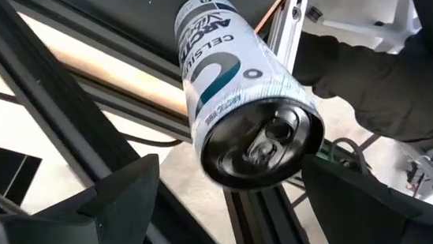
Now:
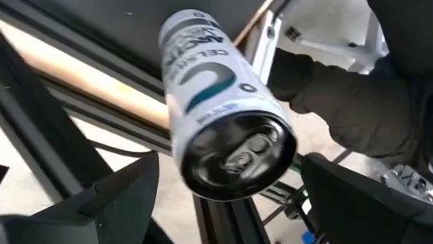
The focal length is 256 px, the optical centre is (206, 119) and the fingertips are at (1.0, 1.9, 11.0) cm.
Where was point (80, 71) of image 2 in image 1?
[106, 64]
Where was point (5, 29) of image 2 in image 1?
[34, 25]
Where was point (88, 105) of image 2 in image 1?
[116, 98]
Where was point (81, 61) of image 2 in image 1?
[105, 53]
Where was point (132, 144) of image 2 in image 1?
[158, 135]
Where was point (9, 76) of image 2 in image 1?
[40, 70]
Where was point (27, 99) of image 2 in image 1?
[60, 93]
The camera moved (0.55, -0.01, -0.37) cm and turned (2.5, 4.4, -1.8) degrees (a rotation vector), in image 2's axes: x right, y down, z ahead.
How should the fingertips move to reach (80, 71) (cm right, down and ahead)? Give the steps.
In image 1: (106, 64)
Lens distortion: small
With the camera's turn undone = (106, 64) rotated by (-2.5, -4.4, 1.8) degrees = (85, 70)
Shift in x = 85 - 80 = 5 px, too small to triangulate
Depth ≈ 22.9 cm
Right of the camera = (x - centre x) * depth / focal length = (80 - 206) * 22.9 / 256 = -11.3 cm
Down from the camera = (y - centre y) * depth / focal length = (71 - 119) * 22.9 / 256 = -4.3 cm
From the fingertips = (right, down, depth) - fingertips = (-11.3, -4.3, 22.9) - (1.0, 1.9, 11.0) = (-12.3, -6.2, 11.9) cm
Would the fingertips close on that exact spot? no
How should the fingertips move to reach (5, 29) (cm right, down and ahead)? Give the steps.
In image 1: (34, 25)
Lens distortion: small
With the camera's turn undone = (34, 25) rotated by (-2.5, -4.4, 1.8) degrees = (10, 27)
Shift in x = 10 - 5 = 5 px, too small to triangulate
Depth ≈ 19.4 cm
Right of the camera ≈ -15.5 cm
Down from the camera ≈ -6.9 cm
From the fingertips = (right, down, depth) - fingertips = (-15.5, -6.9, 19.4) - (1.0, 1.9, 11.0) = (-16.5, -8.8, 8.4) cm
Would the fingertips close on that exact spot? no
